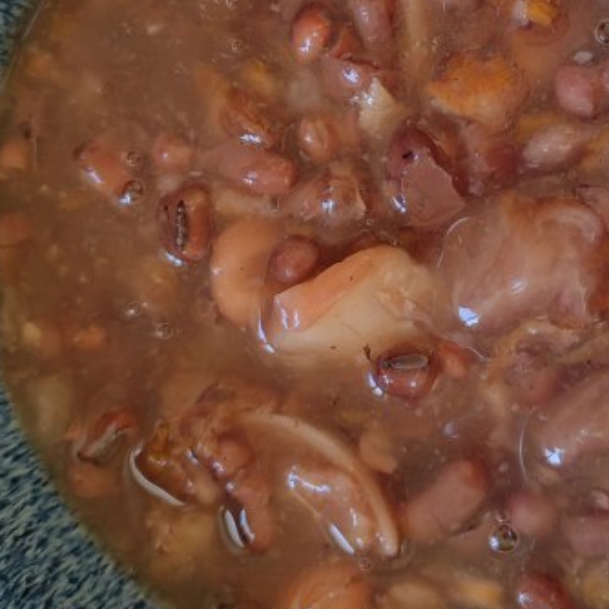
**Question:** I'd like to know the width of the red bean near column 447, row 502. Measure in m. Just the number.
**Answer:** 0.008

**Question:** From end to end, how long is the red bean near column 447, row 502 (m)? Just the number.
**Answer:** 0.014

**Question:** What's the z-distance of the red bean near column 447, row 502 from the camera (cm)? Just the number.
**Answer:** 21.2

